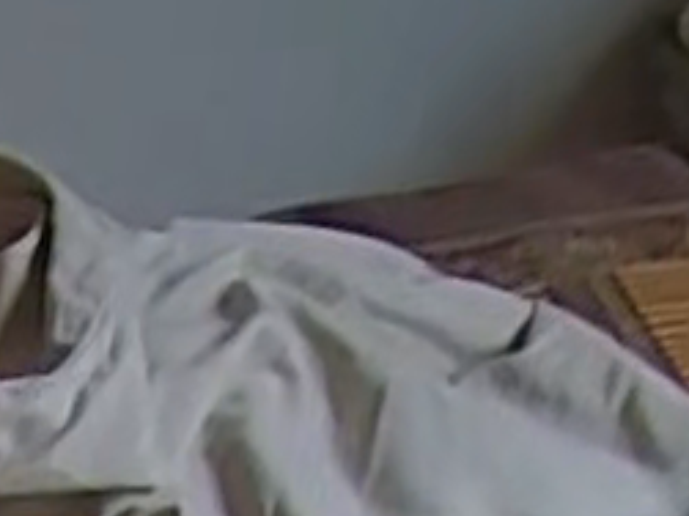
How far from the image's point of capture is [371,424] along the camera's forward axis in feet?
2.12

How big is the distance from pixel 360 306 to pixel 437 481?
9.0 cm

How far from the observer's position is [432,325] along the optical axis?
72.3 cm

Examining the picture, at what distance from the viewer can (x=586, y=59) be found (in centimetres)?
145.1

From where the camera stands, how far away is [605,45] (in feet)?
4.84

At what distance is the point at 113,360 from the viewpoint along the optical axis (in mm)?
590

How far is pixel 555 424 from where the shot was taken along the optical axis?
2.283ft

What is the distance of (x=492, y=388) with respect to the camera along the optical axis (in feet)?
2.27

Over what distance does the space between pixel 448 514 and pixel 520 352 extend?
0.295 feet

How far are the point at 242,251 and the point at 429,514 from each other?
5.22 inches

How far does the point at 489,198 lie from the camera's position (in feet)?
3.05

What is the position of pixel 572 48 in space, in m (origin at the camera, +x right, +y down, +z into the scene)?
(0.154, -0.143, 1.421)

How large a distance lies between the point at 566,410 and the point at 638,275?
0.14 m

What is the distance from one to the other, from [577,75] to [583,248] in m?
0.66

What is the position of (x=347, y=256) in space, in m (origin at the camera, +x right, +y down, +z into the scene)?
(0.001, 0.000, 0.750)

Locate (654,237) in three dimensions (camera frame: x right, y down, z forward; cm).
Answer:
(12.7, -0.8, 85.5)

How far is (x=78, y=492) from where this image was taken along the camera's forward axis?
584mm
